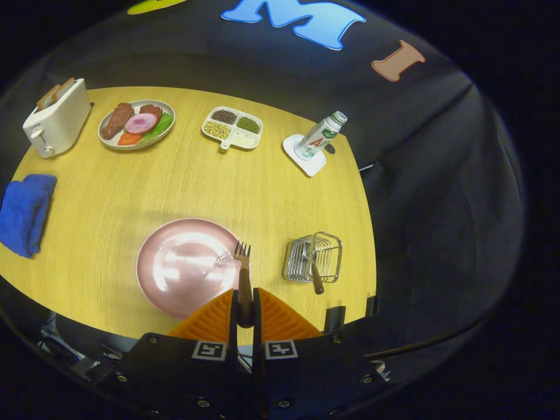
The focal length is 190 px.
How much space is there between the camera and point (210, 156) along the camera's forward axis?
421mm

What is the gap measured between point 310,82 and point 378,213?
0.716m

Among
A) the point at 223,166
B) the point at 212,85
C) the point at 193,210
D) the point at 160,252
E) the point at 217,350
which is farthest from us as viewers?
the point at 212,85

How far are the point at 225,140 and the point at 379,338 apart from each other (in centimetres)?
113.9

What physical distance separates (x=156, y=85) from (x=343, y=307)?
100.6cm

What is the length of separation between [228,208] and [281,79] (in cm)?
56.3

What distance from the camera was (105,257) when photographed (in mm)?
226

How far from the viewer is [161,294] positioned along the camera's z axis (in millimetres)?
248

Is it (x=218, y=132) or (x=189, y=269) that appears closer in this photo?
(x=189, y=269)

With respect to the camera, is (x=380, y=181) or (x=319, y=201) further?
(x=380, y=181)

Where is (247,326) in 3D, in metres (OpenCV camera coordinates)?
(-0.018, 0.089, 0.104)

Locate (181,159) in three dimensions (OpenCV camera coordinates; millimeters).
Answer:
(-218, -136, 380)

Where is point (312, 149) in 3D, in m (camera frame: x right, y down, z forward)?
(0.101, -0.201, 0.531)

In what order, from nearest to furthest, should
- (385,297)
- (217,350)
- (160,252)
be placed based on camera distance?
(217,350) → (160,252) → (385,297)

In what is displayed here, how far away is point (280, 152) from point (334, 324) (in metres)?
0.560

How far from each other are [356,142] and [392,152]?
0.194 m

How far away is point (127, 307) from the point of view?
0.211m

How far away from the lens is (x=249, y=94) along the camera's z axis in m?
0.586

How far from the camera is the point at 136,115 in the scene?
328 millimetres

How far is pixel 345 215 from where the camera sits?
1.871ft

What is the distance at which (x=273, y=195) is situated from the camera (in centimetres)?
46.4

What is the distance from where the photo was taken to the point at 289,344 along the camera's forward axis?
0.066 m

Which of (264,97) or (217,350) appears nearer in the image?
(217,350)
